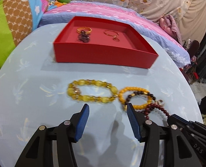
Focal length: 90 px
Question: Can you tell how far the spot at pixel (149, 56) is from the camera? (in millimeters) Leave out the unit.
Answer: 186

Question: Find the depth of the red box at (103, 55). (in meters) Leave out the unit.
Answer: 0.177

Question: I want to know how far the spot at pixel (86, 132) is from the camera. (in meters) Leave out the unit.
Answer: 0.114

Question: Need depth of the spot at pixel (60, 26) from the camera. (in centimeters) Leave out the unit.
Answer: 29.8

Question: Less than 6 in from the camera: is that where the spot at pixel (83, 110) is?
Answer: Yes.

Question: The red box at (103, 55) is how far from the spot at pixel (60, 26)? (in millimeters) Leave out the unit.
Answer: 287

